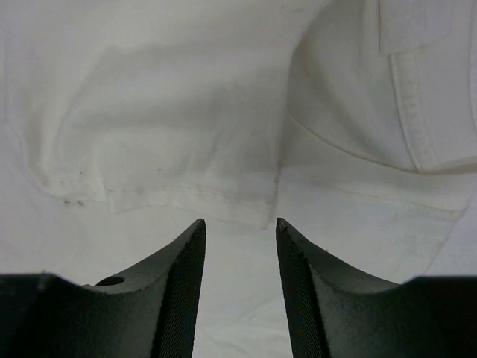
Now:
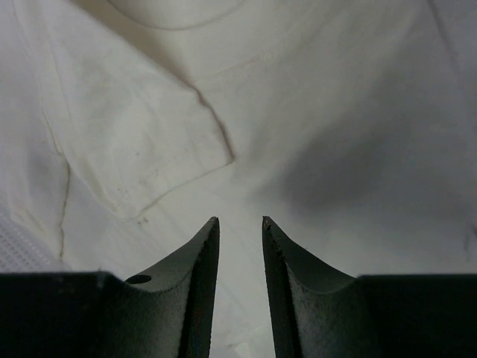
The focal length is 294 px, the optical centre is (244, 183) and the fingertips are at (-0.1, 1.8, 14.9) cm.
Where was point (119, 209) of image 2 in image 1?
[56, 185]
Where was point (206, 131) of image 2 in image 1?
[260, 195]
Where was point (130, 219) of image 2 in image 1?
[60, 197]
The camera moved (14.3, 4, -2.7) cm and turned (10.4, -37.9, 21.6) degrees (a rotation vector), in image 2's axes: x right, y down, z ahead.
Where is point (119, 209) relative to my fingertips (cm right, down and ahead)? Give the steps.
Same point in image 1: (56, 185)
Lens distortion: small
With the camera's turn undone = (56, 185) rotated by (-10.4, 37.9, -21.6) degrees = (287, 262)
Disparity in x = 287 − 119 = 168 px
Pixels from centre = 287 − 244 = 43 px
Depth = (focal length × move right − pixels from centre × move ahead) ÷ disparity = (294 × 14.3 − 43 × (-2.7)) ÷ 168 = (4204.2 − (-116.1)) ÷ 168 = 4320.3 ÷ 168 = 25.7 cm
Right of the camera = (x − centre x) × depth ÷ focal length = (119 − 244) × 25.7 ÷ 294 = -10.9 cm
Down from the camera = (y − centre y) × depth ÷ focal length = (209 − 183) × 25.7 ÷ 294 = 2.3 cm
From the fingertips = (right, down, depth) − fingertips = (-10.9, 2.3, 25.7) − (-0.1, 1.8, 14.9) = (-10.8, 0.5, 10.8) cm
Between the fingers? no
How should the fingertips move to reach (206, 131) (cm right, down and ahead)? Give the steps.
Same point in image 1: (260, 195)
Lens distortion: small
With the camera's turn undone = (260, 195) rotated by (-10.4, 37.9, -21.6) degrees = (516, 207)
Disparity in x = 516 − 206 = 310 px
Pixels from centre = 516 − 244 = 272 px
Depth = (focal length × move right − pixels from centre × move ahead) ÷ disparity = (294 × 14.3 − 272 × (-2.7)) ÷ 310 = (4204.2 − (-734.4)) ÷ 310 = 4938.6 ÷ 310 = 15.9 cm
Right of the camera = (x − centre x) × depth ÷ focal length = (206 − 244) × 15.9 ÷ 294 = -2.1 cm
Down from the camera = (y − centre y) × depth ÷ focal length = (131 − 183) × 15.9 ÷ 294 = -2.8 cm
From the fingertips = (right, down, depth) − fingertips = (-2.1, -2.8, 15.9) − (-0.1, 1.8, 14.9) = (-2.0, -4.6, 1.0) cm
Between the fingers? no
